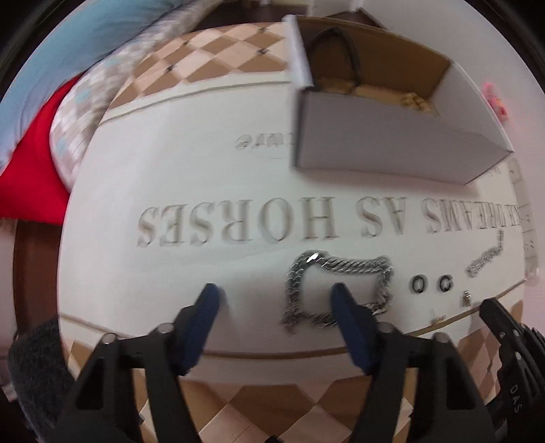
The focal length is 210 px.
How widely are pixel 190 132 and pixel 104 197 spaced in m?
0.098

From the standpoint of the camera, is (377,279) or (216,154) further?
(216,154)

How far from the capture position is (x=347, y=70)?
14.8 cm

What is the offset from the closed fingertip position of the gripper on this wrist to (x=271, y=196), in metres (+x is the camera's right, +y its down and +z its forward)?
(-0.001, -0.058, 0.005)

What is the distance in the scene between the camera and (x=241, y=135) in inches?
5.85

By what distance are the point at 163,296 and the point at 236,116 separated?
0.149 metres

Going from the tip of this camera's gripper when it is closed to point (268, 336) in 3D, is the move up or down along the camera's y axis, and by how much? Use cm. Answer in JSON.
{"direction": "down", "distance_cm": 2.8}

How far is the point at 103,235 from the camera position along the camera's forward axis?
0.436ft

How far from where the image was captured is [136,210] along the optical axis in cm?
13.7

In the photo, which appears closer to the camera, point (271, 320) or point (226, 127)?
point (271, 320)

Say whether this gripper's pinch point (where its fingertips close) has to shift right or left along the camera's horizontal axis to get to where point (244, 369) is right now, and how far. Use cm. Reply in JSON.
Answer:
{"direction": "left", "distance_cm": 1.9}

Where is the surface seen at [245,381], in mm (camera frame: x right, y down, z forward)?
(-18, 95, 108)

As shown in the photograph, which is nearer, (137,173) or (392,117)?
(392,117)

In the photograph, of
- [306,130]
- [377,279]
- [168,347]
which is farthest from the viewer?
[377,279]

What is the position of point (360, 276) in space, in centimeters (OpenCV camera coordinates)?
(5.4, 2.8, 12.2)

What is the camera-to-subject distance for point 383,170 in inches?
5.22

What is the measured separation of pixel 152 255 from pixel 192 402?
111 mm

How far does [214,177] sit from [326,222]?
8.3 centimetres

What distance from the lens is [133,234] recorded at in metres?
0.132

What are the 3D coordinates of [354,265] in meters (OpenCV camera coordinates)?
(0.050, 0.021, 0.124)

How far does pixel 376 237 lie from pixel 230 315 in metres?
0.106

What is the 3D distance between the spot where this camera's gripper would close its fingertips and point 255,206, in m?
0.053

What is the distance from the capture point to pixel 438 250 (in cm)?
12.3

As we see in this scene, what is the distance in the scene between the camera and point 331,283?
0.122m

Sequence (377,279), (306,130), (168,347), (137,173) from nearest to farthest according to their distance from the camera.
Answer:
(168,347), (306,130), (377,279), (137,173)

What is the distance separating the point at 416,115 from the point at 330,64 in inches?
4.85

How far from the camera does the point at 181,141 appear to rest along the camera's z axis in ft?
0.491
